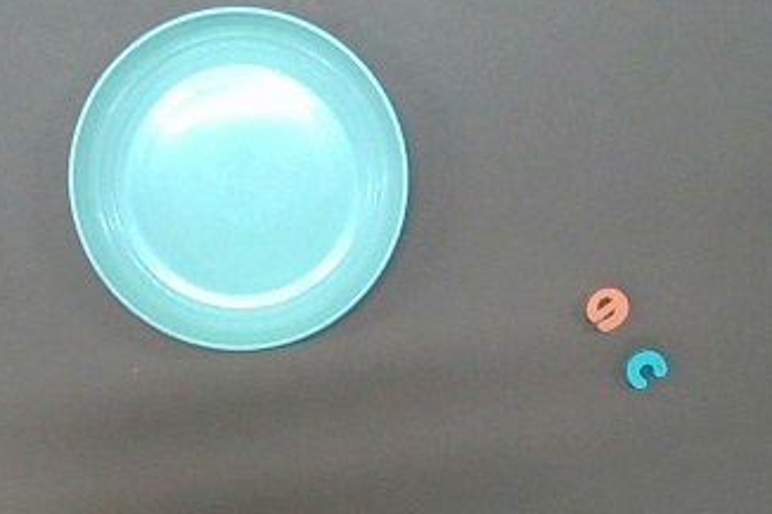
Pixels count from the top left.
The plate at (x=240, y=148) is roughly 19.6 cm across.
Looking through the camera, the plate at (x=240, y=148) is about 54.8 cm away.
